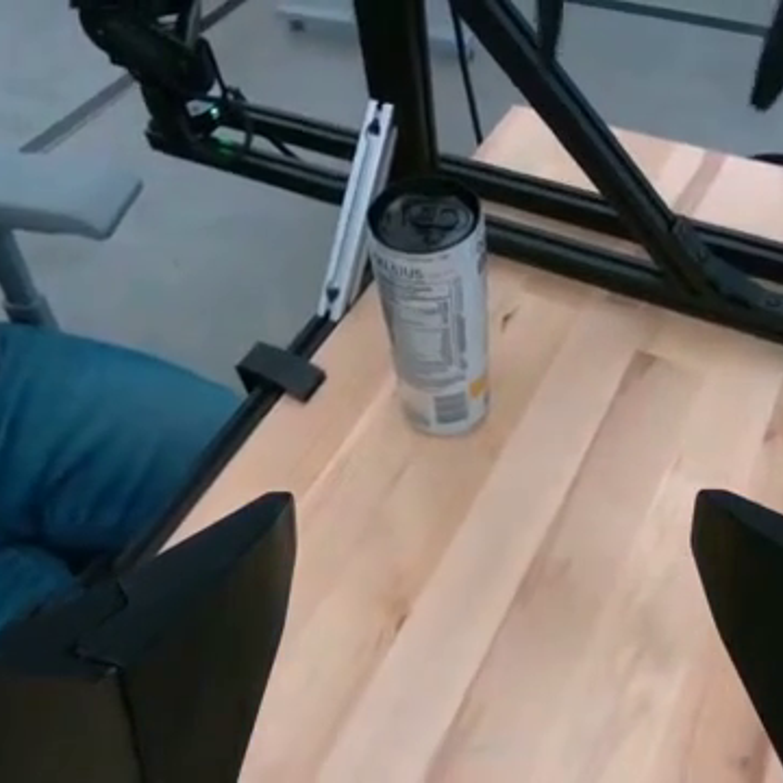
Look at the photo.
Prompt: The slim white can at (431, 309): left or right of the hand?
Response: Left

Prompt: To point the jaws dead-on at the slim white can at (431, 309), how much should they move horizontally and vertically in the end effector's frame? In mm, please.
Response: Left: 15 millimetres, down: 25 millimetres

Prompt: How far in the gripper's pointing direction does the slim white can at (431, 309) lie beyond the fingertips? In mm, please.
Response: Around 237 millimetres

